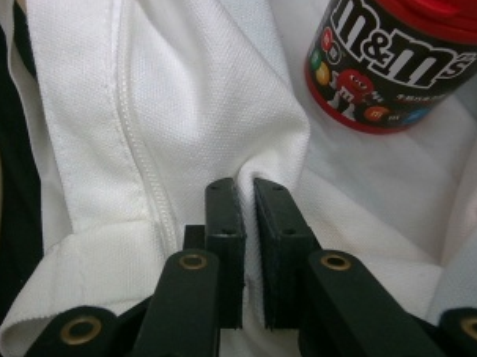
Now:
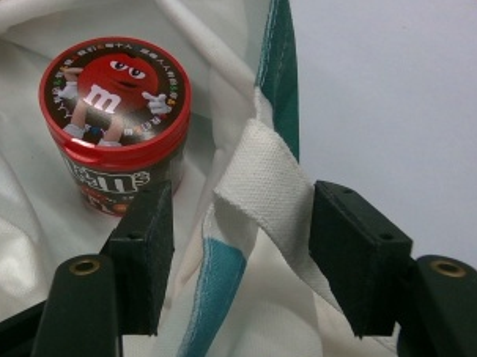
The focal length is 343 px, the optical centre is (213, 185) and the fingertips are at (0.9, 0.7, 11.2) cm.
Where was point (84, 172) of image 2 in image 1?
[386, 40]
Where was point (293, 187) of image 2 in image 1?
out of view
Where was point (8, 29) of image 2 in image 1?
out of view
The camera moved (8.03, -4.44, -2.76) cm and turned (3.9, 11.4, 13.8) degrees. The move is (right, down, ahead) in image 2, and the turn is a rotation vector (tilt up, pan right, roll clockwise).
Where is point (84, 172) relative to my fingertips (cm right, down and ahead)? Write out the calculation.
In image 1: (386, 40)
Lens distortion: small
With the camera's turn undone = (386, 40) rotated by (-3.9, -11.4, -13.8) degrees = (272, 49)
Shift in x = 272 - 84 = 188 px
Pixels from centre = 272 - 213 = 59 px
Depth = (focal length · move right - pixels from centre · move ahead) / shift = (343 · 8.03 - 59 · (-2.76)) / 188 = (2754.29 - (-162.84)) / 188 = 2917.13 / 188 = 15.5 cm
Right of the camera = (x - centre x) · depth / focal length = (84 - 213) · 15.5 / 343 = -5.8 cm
Down from the camera = (y - centre y) · depth / focal length = (172 - 185) · 15.5 / 343 = -0.6 cm
Offset = (right, down, depth) - fingertips = (-5.8, -0.6, 15.5) - (0.9, 0.7, 11.2) = (-6.7, -1.3, 4.3) cm
Between the fingers? no
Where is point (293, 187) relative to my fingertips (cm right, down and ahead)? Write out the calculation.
In image 1: out of view, so can't triangulate
Estimated depth ≈ 9.9 cm
Right of the camera = (x - centre x) · depth / focal length = (293 - 213) · 9.9 / 343 = 2.3 cm
Down from the camera = (y - centre y) · depth / focal length = (187 - 185) · 9.9 / 343 = 0.1 cm
Offset = (right, down, depth) - fingertips = (2.3, 0.1, 9.9) - (0.9, 0.7, 11.2) = (1.4, -0.6, -1.3) cm
Between the fingers? yes
